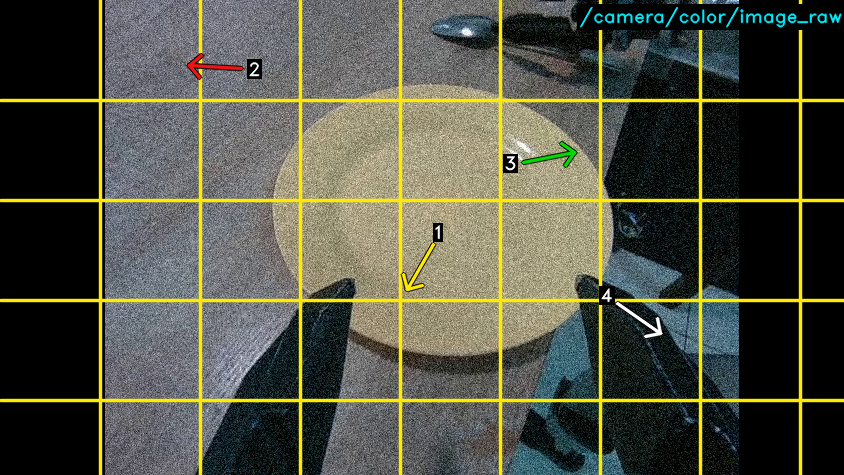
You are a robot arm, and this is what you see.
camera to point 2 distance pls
32.3 cm
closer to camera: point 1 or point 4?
Point 4
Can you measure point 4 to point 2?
37.3 cm
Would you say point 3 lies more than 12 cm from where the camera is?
Yes
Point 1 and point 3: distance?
14.8 cm
